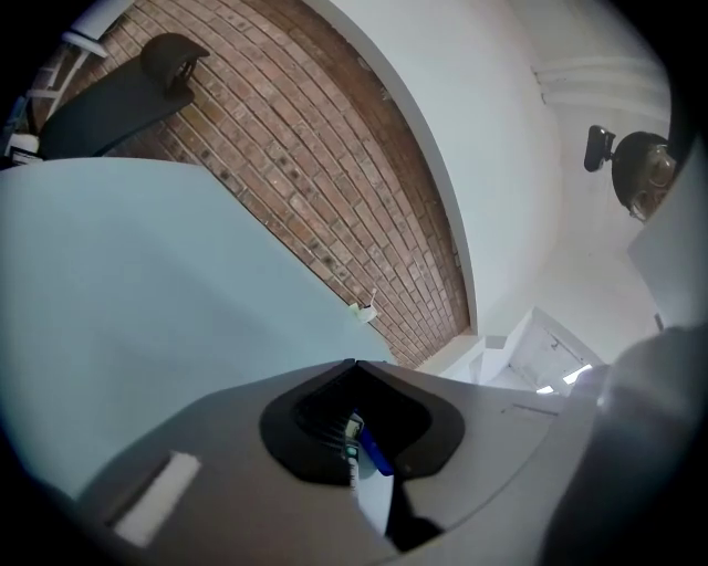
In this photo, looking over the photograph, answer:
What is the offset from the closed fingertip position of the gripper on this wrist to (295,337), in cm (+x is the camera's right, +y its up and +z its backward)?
(-12.3, -5.9, -20.6)

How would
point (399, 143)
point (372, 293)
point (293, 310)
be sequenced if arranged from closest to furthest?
point (293, 310), point (399, 143), point (372, 293)

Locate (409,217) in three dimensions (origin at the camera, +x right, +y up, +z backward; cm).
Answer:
(26.4, 30.3, -73.1)

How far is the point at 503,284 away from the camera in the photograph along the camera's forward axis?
1016 millimetres

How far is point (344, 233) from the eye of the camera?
67.9cm

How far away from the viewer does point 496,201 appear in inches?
25.55

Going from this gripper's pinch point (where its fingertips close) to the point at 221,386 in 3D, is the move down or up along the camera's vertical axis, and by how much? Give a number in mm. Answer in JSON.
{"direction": "down", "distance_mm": 60}

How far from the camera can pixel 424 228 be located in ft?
2.577

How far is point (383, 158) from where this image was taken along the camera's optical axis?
1.868 feet

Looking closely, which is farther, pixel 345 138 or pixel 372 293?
pixel 372 293

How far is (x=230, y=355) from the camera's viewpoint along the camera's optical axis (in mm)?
171

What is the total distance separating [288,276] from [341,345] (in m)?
0.255

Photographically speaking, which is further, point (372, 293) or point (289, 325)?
point (372, 293)

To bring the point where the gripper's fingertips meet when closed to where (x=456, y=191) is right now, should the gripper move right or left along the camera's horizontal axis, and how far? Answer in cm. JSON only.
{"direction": "right", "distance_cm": 41.4}

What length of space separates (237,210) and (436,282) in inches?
42.94

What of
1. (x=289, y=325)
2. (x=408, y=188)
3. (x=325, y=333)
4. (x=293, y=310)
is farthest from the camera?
(x=408, y=188)

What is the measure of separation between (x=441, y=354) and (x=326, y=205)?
5.624 feet

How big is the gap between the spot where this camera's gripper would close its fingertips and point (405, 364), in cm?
158.4

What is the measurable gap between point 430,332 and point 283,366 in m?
1.332

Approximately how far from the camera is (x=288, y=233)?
607 millimetres

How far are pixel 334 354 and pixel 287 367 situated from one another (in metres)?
0.175

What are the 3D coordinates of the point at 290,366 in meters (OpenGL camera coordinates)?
(-0.103, -0.140, -0.248)

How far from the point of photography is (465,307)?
1310 mm

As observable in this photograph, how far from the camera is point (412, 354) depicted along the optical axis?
137.9 centimetres

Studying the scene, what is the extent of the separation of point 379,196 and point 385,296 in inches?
20.74

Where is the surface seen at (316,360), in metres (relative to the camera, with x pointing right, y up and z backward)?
(-0.074, -0.163, -0.320)

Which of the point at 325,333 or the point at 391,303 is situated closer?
the point at 325,333
